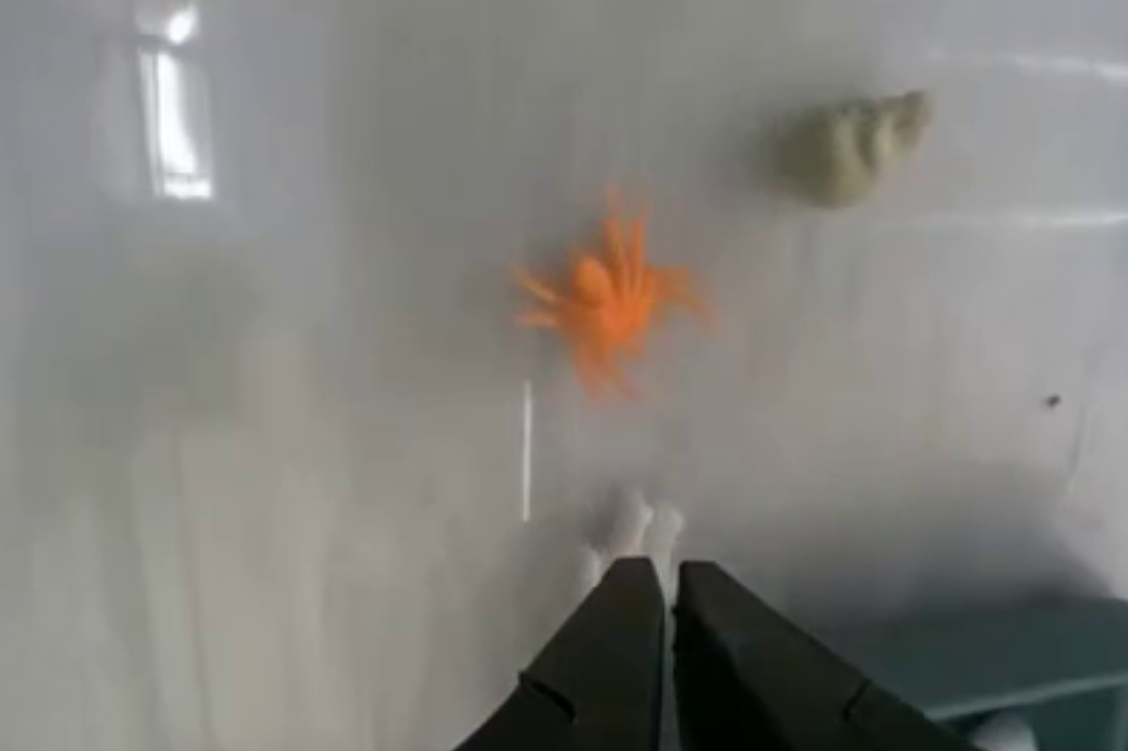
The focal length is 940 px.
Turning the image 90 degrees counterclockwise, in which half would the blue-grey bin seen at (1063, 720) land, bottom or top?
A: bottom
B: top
B
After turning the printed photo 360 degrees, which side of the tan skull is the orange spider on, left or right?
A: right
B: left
B
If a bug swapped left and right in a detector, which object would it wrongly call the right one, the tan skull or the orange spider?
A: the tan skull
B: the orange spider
B
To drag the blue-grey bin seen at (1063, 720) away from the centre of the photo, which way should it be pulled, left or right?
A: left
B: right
B
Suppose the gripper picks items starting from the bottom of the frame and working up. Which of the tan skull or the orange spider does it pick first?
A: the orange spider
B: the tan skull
A
